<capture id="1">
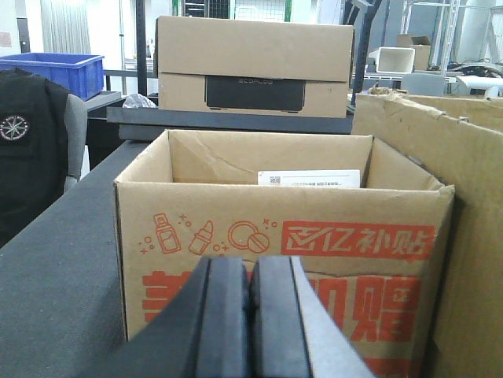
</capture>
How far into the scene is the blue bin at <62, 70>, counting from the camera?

Approximately 153.2 cm

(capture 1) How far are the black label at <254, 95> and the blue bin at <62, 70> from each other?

Approximately 91.2 cm

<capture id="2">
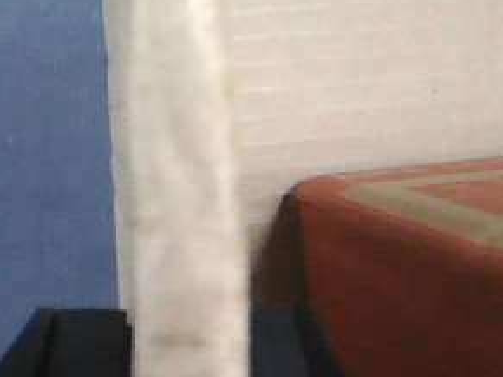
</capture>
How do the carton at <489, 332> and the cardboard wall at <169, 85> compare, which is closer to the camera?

The cardboard wall

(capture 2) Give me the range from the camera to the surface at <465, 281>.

Approximately 16.5 cm

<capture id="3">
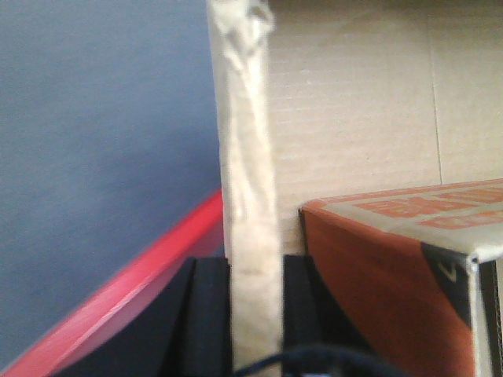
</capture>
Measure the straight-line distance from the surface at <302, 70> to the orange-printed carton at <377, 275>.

Approximately 15.4 cm

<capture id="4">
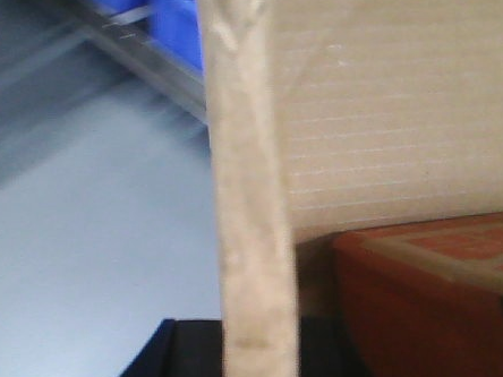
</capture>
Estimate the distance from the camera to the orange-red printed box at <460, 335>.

Approximately 14.8 cm

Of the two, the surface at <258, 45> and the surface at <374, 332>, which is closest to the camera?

The surface at <258, 45>

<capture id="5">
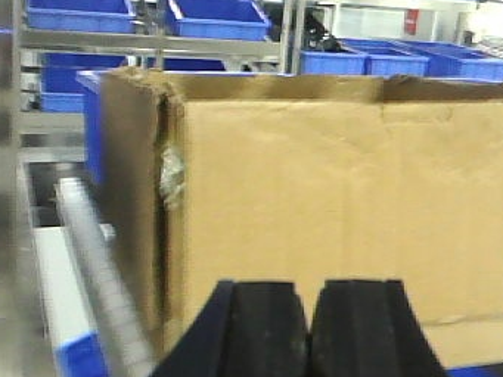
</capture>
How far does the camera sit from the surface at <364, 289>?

Approximately 11.0 cm

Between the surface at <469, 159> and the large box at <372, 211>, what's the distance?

Approximately 8.3 cm

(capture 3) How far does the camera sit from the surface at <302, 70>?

Approximately 25.9 cm

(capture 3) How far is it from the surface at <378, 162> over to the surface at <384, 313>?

Approximately 13.9 cm

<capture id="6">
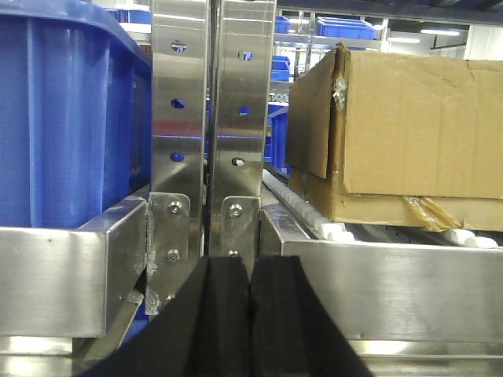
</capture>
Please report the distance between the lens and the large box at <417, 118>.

Approximately 43.1 cm

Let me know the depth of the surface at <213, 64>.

Approximately 34.1 cm

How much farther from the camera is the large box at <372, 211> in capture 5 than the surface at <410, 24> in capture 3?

21.9 cm

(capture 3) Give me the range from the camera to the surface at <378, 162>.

Approximately 26.8 cm

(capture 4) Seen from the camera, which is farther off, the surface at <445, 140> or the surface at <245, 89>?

The surface at <445, 140>

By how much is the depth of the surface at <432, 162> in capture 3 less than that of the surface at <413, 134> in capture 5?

21.4 cm

